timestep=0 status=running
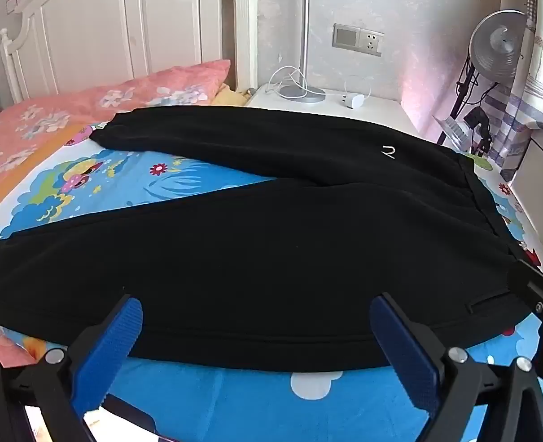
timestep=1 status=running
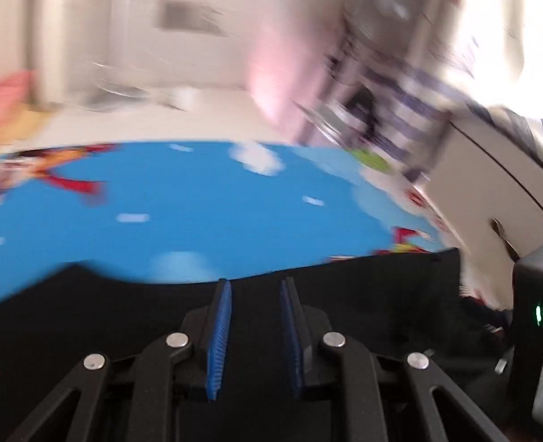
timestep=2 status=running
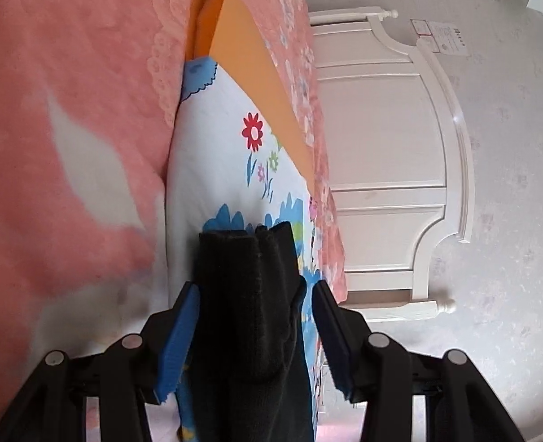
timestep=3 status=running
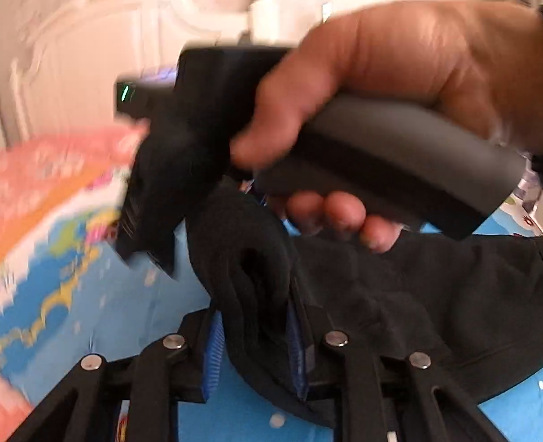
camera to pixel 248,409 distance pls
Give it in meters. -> 0.212
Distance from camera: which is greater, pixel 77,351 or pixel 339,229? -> pixel 77,351
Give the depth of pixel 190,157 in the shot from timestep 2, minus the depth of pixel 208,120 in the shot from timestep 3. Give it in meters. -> 0.060
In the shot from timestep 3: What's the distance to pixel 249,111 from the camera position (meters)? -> 0.096
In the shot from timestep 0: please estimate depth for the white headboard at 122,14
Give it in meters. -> 0.752
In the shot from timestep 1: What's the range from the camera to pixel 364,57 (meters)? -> 0.650
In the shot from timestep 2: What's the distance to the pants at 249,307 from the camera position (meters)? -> 0.130
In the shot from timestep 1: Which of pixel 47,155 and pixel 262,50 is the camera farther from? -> pixel 262,50
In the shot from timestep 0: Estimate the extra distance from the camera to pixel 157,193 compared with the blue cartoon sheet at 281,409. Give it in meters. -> 0.198
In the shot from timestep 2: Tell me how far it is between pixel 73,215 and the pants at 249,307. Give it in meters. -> 0.090
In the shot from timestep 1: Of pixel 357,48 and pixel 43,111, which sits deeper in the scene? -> pixel 357,48
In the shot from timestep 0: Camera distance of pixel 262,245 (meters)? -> 0.317
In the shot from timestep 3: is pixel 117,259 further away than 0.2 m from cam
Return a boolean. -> True
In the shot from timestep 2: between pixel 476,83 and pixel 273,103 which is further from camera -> pixel 476,83
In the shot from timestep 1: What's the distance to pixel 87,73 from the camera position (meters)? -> 0.571
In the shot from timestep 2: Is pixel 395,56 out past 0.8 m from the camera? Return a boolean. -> True
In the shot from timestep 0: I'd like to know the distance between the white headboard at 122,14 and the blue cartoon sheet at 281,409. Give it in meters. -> 1.273
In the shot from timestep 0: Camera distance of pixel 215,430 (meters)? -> 0.178
